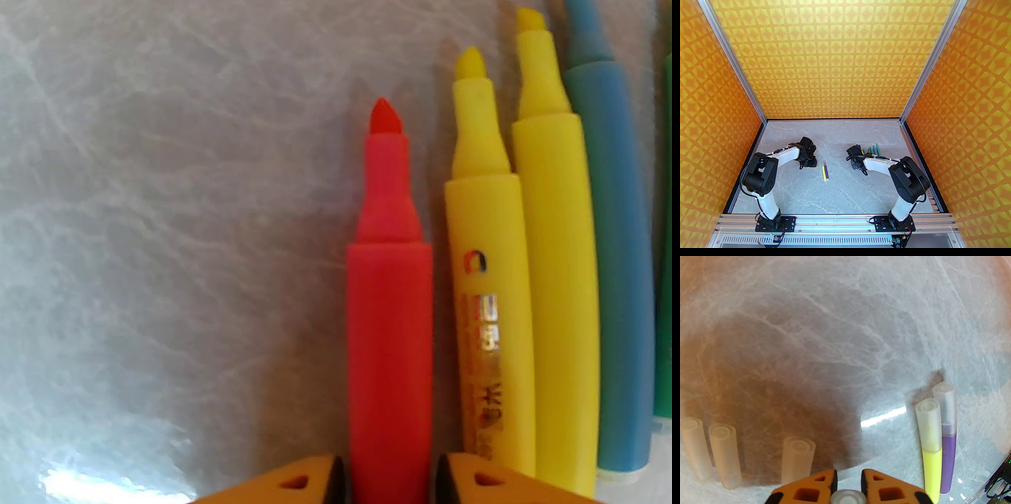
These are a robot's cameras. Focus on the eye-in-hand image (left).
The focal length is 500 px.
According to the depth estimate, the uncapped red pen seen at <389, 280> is 0.08 m from the camera.
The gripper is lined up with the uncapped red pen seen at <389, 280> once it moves 0.00 m to the left and 0.04 m up.
